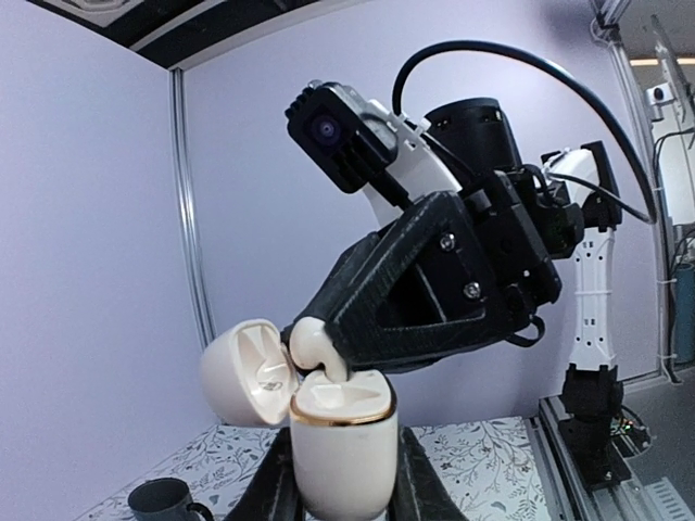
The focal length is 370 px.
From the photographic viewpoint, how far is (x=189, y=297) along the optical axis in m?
0.837

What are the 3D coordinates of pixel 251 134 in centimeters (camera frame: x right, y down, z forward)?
(-21.2, -27.9, 80.0)

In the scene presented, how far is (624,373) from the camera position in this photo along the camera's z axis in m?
0.590

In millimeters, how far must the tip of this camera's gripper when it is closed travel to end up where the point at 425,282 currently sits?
73

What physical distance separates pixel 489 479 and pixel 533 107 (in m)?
0.661

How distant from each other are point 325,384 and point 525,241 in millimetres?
105

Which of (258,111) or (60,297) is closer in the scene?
(60,297)

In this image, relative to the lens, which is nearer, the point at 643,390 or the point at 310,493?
the point at 310,493

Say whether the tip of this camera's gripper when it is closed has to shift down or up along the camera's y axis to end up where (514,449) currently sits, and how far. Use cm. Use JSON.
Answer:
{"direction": "down", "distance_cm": 26.5}

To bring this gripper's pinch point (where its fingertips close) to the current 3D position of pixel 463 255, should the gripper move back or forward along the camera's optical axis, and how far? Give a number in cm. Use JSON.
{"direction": "forward", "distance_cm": 4.3}

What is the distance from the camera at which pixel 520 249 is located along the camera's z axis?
0.143 meters

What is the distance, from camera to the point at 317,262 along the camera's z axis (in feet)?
2.523

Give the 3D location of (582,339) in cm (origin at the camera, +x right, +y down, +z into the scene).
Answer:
(32.1, 11.2, 42.1)

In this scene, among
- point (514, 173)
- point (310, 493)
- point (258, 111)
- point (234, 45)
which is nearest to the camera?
point (310, 493)

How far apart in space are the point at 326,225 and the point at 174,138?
1.527 ft

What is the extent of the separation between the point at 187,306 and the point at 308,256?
326mm

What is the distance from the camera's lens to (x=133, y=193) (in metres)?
0.703

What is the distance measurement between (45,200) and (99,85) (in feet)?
0.960

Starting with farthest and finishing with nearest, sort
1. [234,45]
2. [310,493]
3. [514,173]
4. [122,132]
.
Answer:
1. [234,45]
2. [122,132]
3. [514,173]
4. [310,493]

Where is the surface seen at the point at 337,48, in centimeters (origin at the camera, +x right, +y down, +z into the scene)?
(-1.5, -45.6, 72.8)

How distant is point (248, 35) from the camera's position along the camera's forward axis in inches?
88.23

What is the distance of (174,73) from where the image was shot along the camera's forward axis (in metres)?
0.845

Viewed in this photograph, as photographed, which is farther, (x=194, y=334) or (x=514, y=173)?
(x=194, y=334)

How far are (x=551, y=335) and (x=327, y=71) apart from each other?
721 millimetres

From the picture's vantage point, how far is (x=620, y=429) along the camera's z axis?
434 millimetres

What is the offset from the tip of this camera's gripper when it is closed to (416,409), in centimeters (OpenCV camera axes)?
(15.3, 27.4, 63.7)

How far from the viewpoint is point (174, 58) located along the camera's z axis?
7.688 ft
